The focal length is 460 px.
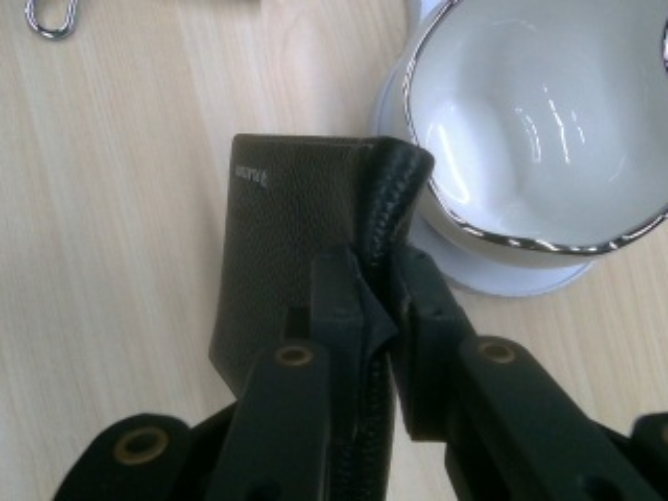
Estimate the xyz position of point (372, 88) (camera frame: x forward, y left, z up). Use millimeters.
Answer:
(268, -23, 95)

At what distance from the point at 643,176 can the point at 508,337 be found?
125 mm

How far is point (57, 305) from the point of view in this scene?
22.0 centimetres

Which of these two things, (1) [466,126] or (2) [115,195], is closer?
(2) [115,195]

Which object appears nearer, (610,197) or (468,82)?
(610,197)

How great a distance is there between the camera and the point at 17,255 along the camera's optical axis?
0.218 meters

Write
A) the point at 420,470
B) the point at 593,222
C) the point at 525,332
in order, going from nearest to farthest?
the point at 593,222
the point at 420,470
the point at 525,332

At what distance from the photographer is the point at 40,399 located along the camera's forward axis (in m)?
0.216

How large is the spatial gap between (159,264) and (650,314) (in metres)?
0.315

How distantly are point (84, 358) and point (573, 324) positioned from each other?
0.285m

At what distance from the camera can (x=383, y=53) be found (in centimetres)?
27.1

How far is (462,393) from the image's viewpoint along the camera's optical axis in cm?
6.7

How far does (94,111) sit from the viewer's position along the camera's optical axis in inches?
9.06

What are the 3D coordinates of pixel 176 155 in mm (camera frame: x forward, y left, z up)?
(238, 83, 50)

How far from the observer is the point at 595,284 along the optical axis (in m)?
0.298

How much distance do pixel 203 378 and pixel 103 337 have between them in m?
0.054

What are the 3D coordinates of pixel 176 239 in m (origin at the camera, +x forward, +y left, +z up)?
(0.236, 0.082, 0.006)

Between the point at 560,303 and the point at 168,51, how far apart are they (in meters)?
0.277

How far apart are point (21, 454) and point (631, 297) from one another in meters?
0.366

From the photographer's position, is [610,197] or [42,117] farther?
[42,117]

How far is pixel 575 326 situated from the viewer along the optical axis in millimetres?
293

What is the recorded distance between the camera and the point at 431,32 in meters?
0.192

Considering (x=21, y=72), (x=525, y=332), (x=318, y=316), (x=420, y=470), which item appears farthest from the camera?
(x=525, y=332)
